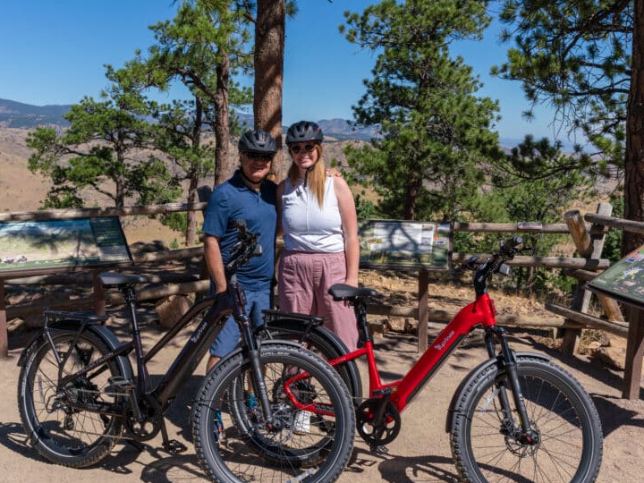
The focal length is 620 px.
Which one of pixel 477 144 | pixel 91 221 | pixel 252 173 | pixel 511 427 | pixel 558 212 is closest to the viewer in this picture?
pixel 511 427

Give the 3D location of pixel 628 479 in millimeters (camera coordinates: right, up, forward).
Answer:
(1599, -1246, 3308)

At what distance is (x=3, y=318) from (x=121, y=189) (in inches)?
503

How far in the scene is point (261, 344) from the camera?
2.77 m

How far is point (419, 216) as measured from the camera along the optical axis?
50.1ft

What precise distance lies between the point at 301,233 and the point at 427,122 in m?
10.3

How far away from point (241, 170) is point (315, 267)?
2.14 feet

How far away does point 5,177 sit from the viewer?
6535 cm

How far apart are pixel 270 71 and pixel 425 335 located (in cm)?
274

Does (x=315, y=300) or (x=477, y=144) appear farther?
(x=477, y=144)

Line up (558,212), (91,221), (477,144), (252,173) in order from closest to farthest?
(252,173), (91,221), (477,144), (558,212)

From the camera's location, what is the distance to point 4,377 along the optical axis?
4.55m

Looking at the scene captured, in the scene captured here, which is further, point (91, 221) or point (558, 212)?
point (558, 212)

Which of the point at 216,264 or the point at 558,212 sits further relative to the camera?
the point at 558,212

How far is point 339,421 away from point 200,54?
12.6m

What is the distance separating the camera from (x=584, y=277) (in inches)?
223

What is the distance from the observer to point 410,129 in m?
12.9

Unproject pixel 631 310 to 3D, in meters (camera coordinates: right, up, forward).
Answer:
(2.10, -0.47, 4.31)

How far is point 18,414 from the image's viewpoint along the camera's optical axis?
3.94 m

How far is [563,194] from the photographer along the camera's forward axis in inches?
670

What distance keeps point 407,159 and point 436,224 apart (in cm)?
804

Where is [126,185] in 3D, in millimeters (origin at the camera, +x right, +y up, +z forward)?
(-5458, 1561, 17190)

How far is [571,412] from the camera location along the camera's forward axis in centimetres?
396
